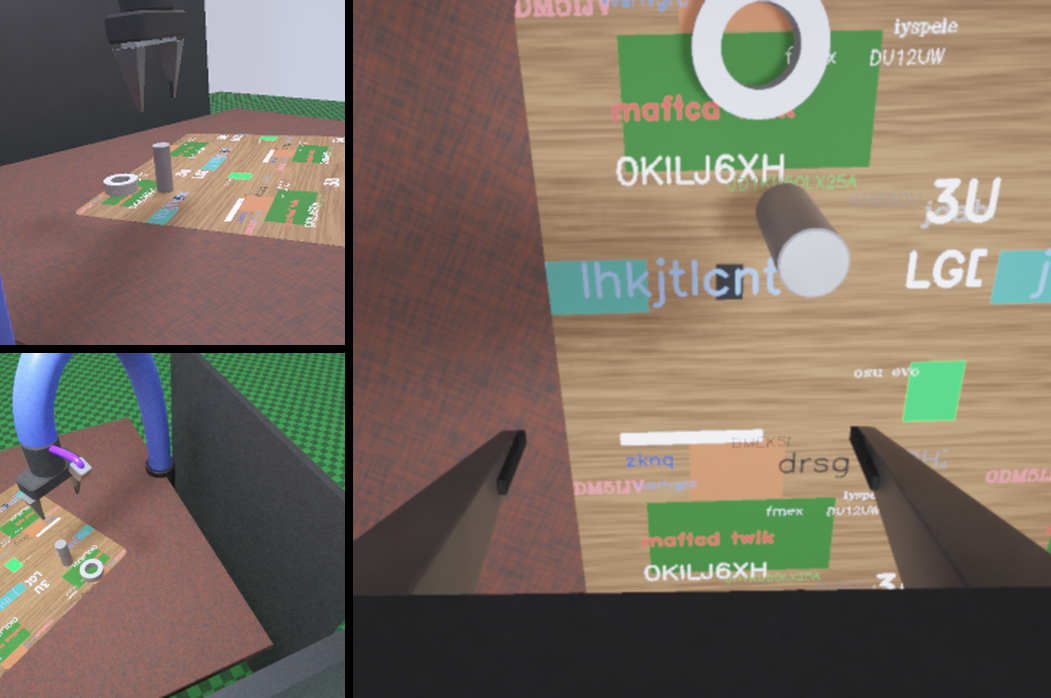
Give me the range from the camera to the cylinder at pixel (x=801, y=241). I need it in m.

The camera is separated from the cylinder at pixel (x=801, y=241) by 0.234 meters.

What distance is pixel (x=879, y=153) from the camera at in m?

The picture puts pixel (x=879, y=153) at a depth of 0.294 meters.

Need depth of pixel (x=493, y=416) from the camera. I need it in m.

Relative to the camera, pixel (x=493, y=416) sits at a depth of 0.350 meters.

